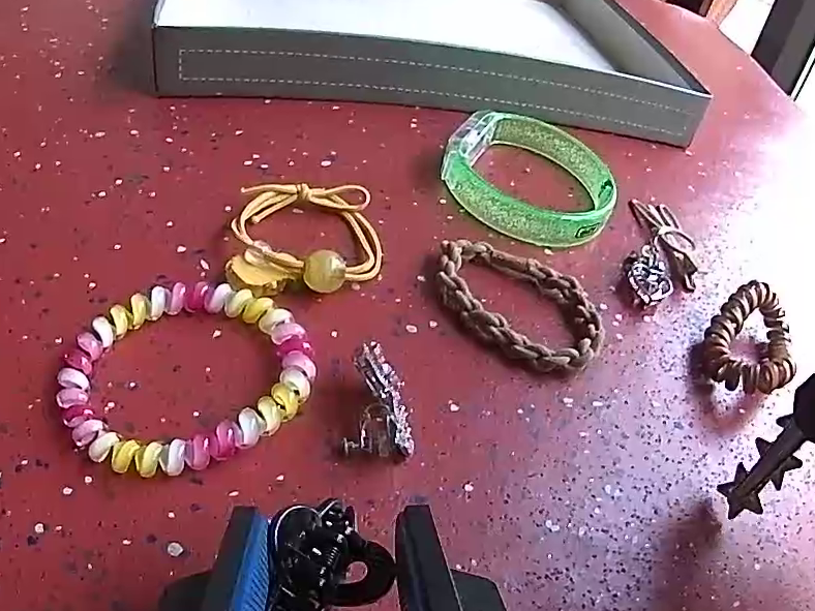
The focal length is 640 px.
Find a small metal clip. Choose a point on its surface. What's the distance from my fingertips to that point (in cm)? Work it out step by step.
Where the fingertips would meet: pixel (332, 526), depth ≈ 13.1 cm
Small metal clip: pixel (386, 426), depth ≈ 16.7 cm
Ahead = object depth - fingertip depth = 16.7 - 13.1 = 3.6 cm
Right of the fingertips ≈ 1.4 cm
Down from the fingertips ≈ -1.7 cm
Distance = √(ahead² + right² + down²) = √(3.6² + 1.4² + (-1.7)²) = 4.2 cm
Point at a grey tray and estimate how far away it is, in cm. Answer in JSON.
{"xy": [265, 10], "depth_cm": 33.6}
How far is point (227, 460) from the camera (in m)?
0.163
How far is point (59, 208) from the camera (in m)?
0.217
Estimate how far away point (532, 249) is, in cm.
23.0
